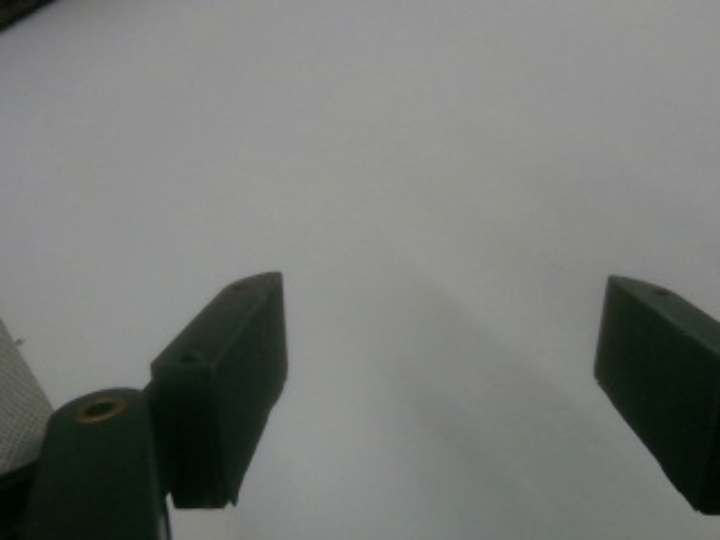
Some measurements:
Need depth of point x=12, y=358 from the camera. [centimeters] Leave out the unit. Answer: 25
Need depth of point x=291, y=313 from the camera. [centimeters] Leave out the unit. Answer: 20
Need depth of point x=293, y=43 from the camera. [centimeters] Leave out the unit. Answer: 27
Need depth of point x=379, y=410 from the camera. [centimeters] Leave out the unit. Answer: 17
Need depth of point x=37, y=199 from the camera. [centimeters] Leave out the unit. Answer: 25
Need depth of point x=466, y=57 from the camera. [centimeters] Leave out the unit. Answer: 25
